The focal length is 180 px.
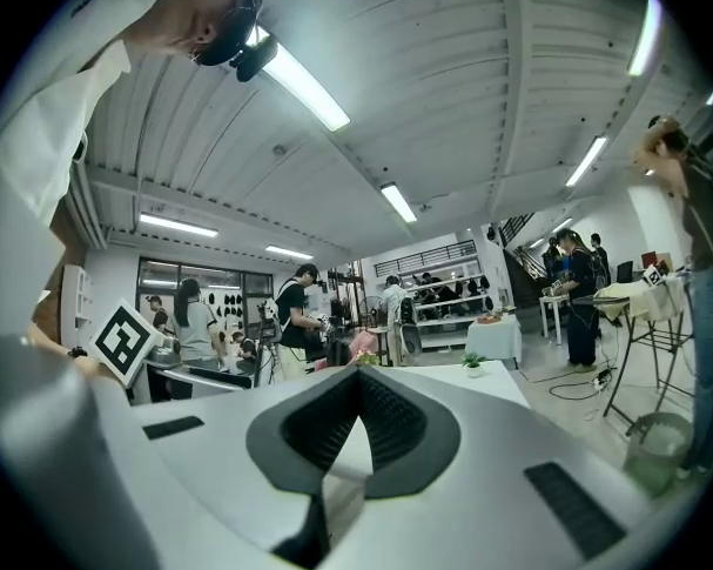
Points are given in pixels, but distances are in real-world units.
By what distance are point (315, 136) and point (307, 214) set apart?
6.014 feet

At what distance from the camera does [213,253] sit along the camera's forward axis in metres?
3.82

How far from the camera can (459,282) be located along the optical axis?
3.25 m

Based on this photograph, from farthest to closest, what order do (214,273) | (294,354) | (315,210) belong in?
1. (214,273)
2. (315,210)
3. (294,354)

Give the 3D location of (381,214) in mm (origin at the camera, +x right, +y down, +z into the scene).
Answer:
(491, -1408, 3365)

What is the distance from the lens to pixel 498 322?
198.8cm

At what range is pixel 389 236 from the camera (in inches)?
180.35

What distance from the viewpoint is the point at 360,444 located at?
34.7cm

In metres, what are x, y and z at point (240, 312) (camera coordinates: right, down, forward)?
(-3.208, 0.758, 4.379)

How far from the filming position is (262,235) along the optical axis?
138.65 inches

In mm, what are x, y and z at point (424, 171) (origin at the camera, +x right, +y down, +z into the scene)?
(982, -1645, 2192)

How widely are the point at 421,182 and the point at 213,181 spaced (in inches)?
118.63

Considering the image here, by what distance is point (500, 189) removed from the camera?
2.31 m

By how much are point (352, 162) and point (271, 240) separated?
285.8 centimetres

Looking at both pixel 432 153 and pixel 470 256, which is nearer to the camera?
pixel 432 153

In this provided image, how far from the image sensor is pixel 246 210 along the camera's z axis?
258.8cm

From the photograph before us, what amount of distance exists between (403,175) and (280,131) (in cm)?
173.4

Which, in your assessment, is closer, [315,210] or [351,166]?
[351,166]

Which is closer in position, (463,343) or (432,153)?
(432,153)

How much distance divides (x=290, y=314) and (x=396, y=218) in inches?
104.05

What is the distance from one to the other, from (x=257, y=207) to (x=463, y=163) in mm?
3251

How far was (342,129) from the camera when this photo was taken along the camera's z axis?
4.859 ft

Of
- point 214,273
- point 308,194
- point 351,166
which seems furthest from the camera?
point 214,273
